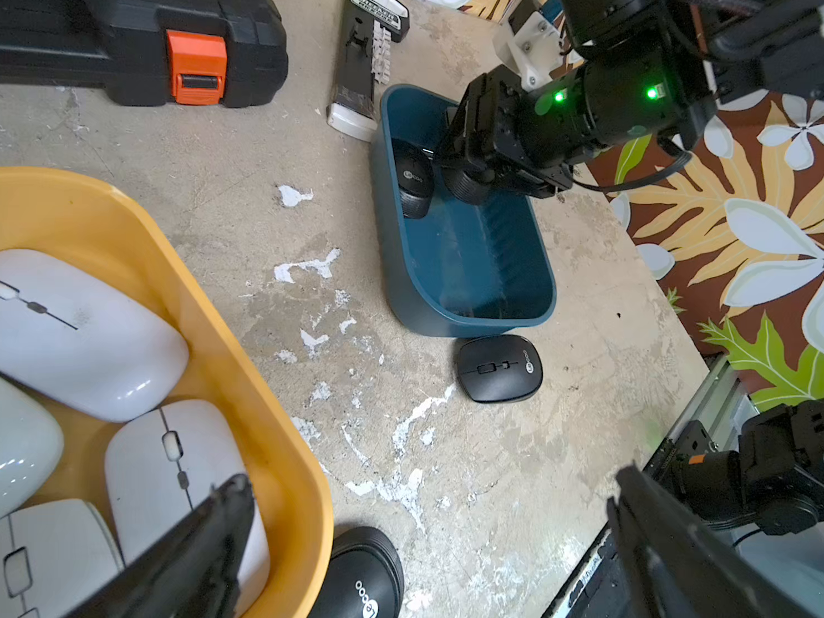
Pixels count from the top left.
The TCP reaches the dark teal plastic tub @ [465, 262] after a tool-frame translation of 2.6 cm to the right, 7.8 cm down and 31.0 cm forward.
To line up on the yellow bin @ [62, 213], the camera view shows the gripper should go up.
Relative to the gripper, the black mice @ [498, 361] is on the right.
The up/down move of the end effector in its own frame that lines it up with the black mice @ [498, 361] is 12.7 cm down.
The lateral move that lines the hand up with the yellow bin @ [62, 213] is 20.7 cm to the left.
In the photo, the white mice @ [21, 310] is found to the left of the gripper.
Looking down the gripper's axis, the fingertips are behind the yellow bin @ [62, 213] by 13.5 cm.
